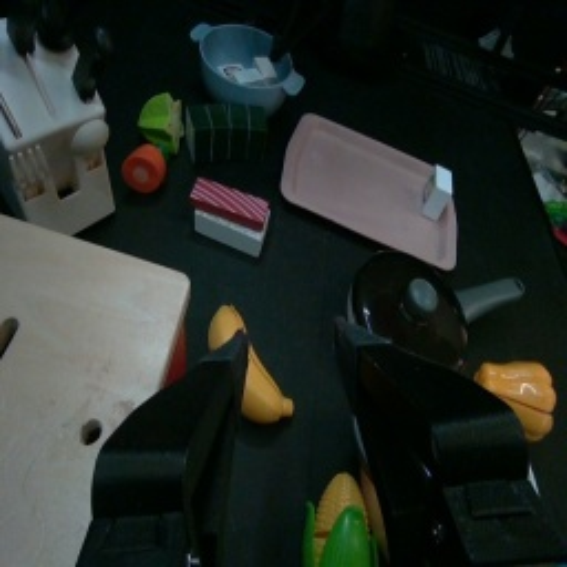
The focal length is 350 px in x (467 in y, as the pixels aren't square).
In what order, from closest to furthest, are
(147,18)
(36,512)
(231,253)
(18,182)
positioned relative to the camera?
1. (36,512)
2. (18,182)
3. (231,253)
4. (147,18)

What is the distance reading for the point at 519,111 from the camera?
63.1 centimetres

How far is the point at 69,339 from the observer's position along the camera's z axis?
186 millimetres

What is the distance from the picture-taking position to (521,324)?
1.287ft

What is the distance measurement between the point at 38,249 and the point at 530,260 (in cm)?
53.0

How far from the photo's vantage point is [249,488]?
0.256 meters

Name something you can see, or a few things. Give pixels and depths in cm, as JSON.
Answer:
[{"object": "green pepper", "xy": [160, 118], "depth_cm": 38.9}, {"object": "wooden board", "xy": [67, 335], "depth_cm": 18.7}, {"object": "pink tray", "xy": [355, 180], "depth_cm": 44.8}, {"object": "white toy block", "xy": [52, 136], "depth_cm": 25.7}, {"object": "black pan", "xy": [415, 313], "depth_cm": 28.6}, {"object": "tomato", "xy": [145, 167], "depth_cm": 34.8}]

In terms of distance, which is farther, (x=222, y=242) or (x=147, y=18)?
(x=147, y=18)

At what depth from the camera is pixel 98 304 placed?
199mm

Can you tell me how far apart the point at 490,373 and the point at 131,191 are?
37.0cm

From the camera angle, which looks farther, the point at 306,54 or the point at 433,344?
the point at 306,54

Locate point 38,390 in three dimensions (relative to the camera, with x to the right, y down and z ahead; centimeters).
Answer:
(-12.2, 3.9, 17.1)

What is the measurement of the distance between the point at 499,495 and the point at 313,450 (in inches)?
9.35

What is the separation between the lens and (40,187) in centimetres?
27.3

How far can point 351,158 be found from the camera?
0.466m

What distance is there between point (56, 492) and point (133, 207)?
0.247 metres

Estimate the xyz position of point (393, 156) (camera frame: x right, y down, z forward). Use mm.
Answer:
(150, -135, 480)

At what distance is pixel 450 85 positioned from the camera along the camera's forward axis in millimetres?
627
